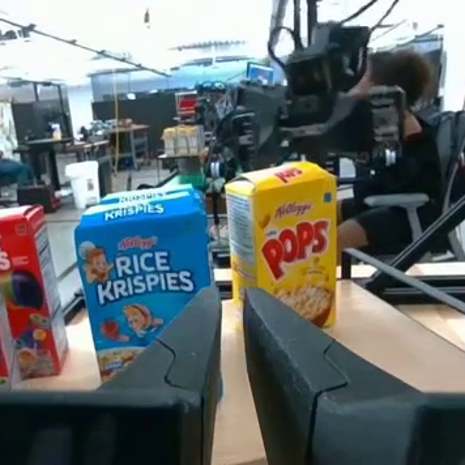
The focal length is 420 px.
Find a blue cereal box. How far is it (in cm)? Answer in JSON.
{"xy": [140, 237], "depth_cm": 23.5}
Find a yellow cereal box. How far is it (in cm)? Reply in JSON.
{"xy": [282, 196], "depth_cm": 29.6}
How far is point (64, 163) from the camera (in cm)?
484.1
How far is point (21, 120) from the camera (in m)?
4.54
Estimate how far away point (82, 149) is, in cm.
471.1
